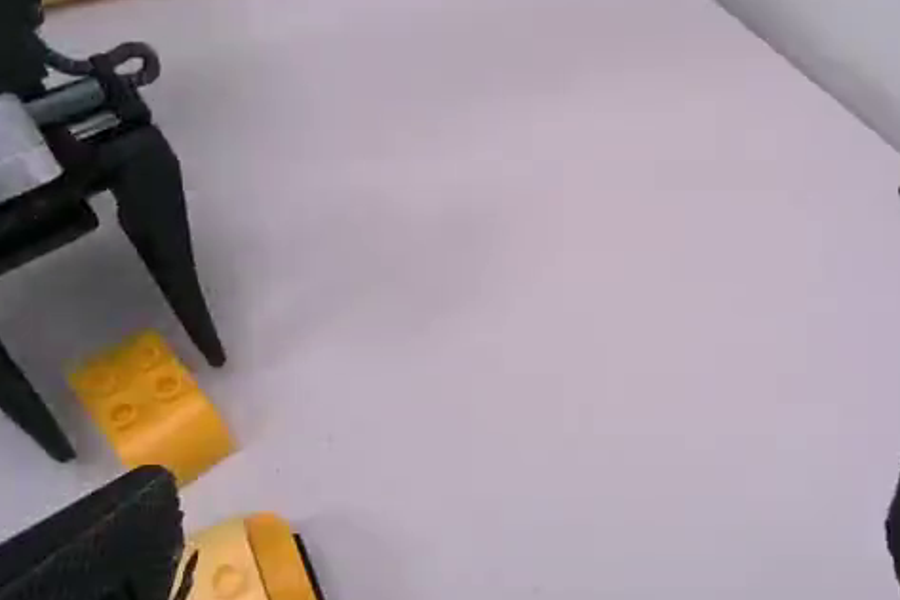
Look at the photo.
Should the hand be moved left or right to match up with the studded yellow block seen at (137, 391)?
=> left
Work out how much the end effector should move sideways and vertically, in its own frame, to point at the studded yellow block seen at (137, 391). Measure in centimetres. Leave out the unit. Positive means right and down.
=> (-13.8, 8.9)
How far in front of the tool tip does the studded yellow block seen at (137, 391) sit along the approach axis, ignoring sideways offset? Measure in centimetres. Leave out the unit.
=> 13.4
